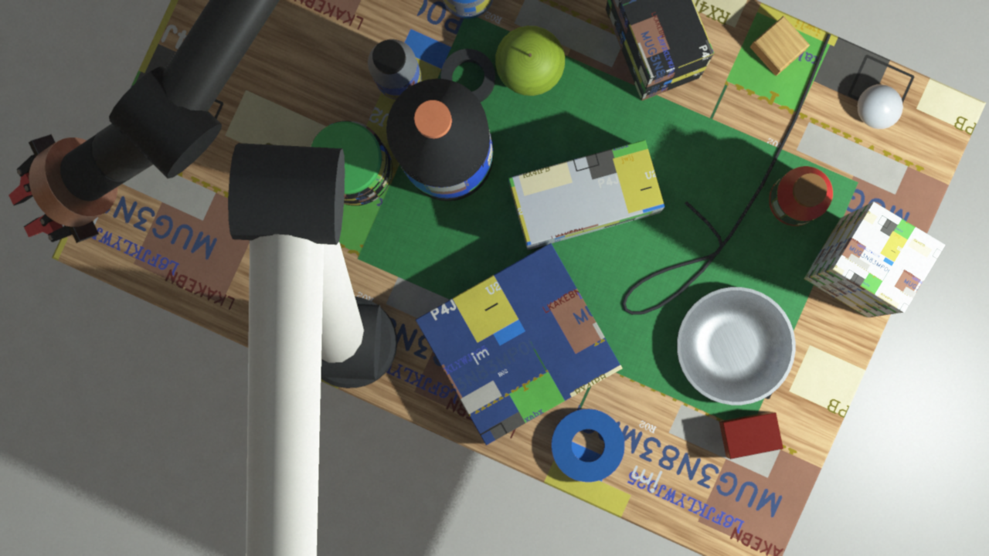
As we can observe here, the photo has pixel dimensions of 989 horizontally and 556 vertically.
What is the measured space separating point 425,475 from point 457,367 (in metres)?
0.692

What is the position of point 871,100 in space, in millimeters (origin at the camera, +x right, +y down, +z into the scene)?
(359, -170, 2018)

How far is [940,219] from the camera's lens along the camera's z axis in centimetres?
267.3

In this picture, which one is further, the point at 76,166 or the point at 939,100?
the point at 939,100

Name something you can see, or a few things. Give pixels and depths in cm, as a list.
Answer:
- ball (880,106): 201.4 cm
- block (779,45): 202.3 cm

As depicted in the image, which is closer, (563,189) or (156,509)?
(563,189)

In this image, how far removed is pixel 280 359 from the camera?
1.490m

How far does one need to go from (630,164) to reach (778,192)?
14.1 centimetres

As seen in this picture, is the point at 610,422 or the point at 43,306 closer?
the point at 610,422

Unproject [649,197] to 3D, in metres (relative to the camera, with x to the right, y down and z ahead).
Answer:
(0.145, -0.075, 1.981)

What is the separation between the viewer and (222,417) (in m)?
2.680

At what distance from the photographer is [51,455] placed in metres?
2.682

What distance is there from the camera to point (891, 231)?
1851 mm

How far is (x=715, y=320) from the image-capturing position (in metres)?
2.046

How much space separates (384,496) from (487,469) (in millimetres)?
134

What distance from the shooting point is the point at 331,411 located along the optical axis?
2677 millimetres

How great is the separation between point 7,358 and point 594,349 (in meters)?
0.991

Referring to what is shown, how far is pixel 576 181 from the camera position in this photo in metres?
1.983
